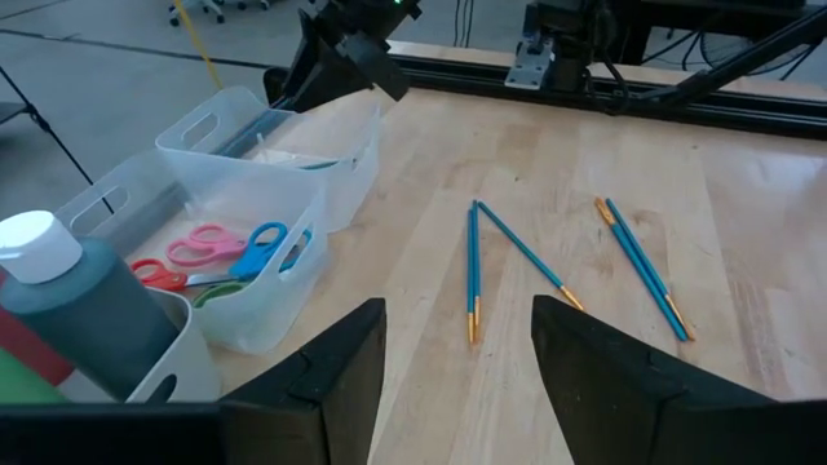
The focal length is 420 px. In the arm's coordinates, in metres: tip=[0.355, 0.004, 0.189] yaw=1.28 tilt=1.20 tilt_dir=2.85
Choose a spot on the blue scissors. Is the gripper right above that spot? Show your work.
Blue scissors: pixel (253, 260)
Spot straight below the gripper: below the image
Gap right in the image ≈ -0.155 m
Gap up in the image ≈ 0.198 m
Image right, in the arm's axes = (cos(yaw), sin(yaw)) = (cos(1.28), sin(1.28)) = (0.287, 0.958)
Image up, in the arm's axes = (-sin(yaw), cos(yaw)) = (-0.958, 0.287)
Move = gap right · image right + gap up · image up = -0.155 · (0.287, 0.958) + 0.198 · (-0.958, 0.287) = (-0.234, -0.092) m
Goal = tip + move = (0.355, 0.004) + (-0.234, -0.092) = (0.121, -0.088) m
Distance to move = √((-0.234)² + (-0.092)²) = 0.251 m
Lined up (within 0.02 m)? 0.251 ≥ 0.02, so no
